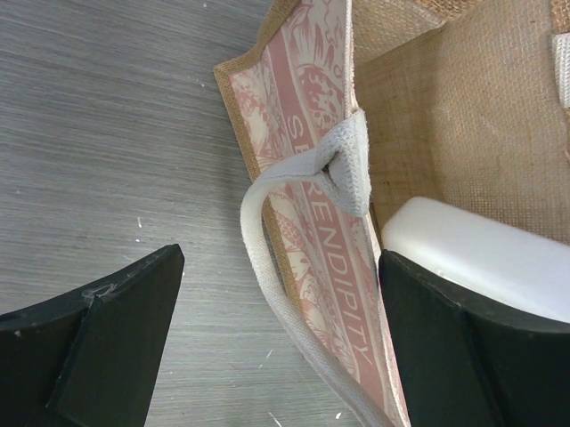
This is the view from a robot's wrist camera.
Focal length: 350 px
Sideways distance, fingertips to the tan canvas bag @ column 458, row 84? 11.5 cm right.
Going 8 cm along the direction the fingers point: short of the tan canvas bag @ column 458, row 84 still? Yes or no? Yes.
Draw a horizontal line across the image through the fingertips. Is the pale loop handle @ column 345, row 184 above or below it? Above.
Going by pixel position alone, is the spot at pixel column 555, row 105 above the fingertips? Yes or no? Yes.
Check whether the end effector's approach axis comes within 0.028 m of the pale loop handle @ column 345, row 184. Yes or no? No.
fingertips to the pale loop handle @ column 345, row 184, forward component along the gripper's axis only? 0.6 cm.
